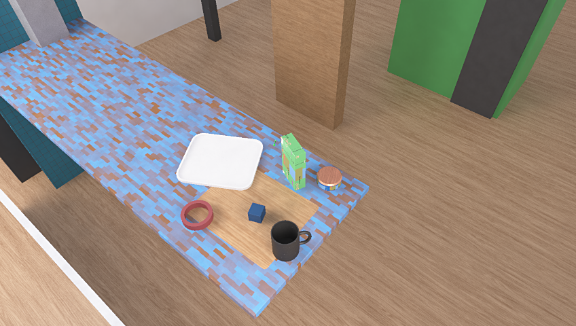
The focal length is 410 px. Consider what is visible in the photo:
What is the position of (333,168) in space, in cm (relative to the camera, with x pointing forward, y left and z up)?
(137.0, -15.4, -1.7)

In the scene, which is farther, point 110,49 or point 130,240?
point 130,240

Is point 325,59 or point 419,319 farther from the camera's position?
point 325,59

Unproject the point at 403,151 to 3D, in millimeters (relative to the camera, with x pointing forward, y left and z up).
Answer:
(2679, -756, 78)

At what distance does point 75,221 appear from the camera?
2.367 m

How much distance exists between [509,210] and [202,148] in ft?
6.044

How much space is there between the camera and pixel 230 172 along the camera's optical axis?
1.406m

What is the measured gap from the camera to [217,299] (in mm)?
2043

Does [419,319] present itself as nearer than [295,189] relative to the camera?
No

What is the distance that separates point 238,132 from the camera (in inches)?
60.61

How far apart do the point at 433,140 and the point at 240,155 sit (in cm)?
171.6

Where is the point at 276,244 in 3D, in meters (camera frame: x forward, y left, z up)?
(1.129, 0.033, -0.227)

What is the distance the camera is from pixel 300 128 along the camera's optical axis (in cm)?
283.6

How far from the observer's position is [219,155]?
1.462 metres

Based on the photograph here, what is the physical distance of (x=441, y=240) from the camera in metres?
2.237

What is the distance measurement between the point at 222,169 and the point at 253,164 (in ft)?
0.353

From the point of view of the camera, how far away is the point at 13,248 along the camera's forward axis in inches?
88.99

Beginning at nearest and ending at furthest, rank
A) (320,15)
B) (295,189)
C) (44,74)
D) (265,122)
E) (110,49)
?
(295,189) → (44,74) → (110,49) → (320,15) → (265,122)

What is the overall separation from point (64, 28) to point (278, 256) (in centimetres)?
162.0

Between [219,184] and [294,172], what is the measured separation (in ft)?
0.879

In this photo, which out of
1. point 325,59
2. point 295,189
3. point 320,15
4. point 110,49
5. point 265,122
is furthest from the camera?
point 265,122

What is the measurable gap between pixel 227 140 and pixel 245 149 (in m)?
0.085

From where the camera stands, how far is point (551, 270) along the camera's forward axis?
2109 mm
